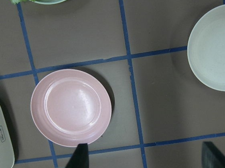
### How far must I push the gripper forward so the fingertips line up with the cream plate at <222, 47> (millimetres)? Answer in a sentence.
In the gripper's forward direction, the gap from the tips to the cream plate at <222, 47> measures 305 millimetres.

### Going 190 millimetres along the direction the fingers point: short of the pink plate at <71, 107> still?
Yes

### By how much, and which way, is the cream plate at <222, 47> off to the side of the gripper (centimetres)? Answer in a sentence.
The off-center distance of the cream plate at <222, 47> from the gripper centerline is 21.5 centimetres right.

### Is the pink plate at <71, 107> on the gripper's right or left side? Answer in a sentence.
The side of the gripper that the pink plate at <71, 107> is on is the left.

